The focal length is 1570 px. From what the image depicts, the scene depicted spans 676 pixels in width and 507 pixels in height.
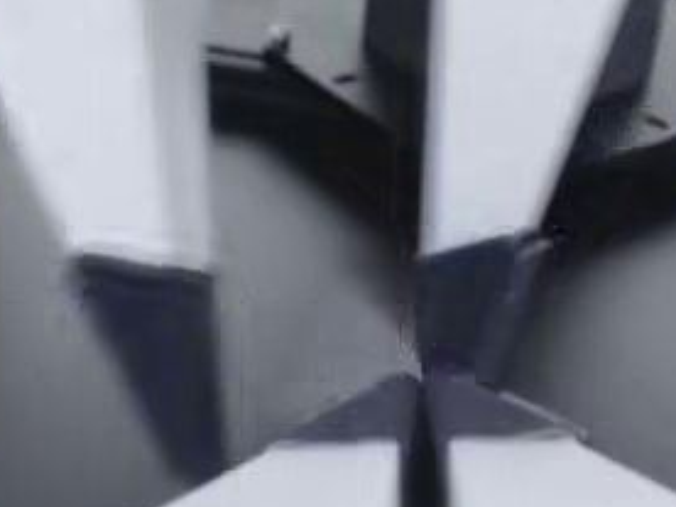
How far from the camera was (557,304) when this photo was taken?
0.548 m

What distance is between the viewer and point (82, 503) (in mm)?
451

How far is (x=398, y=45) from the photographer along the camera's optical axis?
24.70 inches

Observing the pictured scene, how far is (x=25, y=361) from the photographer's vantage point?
1.650 ft

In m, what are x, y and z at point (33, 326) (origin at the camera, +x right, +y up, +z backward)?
(-0.099, -0.024, -0.517)

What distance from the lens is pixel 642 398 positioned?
1.660ft

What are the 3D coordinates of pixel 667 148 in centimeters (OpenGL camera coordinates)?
(13.0, 4.2, -61.3)

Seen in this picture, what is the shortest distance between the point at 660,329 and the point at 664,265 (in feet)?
0.136

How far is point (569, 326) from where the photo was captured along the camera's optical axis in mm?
536

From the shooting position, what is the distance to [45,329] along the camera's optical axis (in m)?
0.516

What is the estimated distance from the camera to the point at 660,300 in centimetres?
55.3

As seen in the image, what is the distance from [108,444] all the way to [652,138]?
0.255m

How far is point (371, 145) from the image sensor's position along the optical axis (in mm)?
627

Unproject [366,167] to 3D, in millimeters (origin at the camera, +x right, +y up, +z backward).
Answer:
(11, 34, -616)
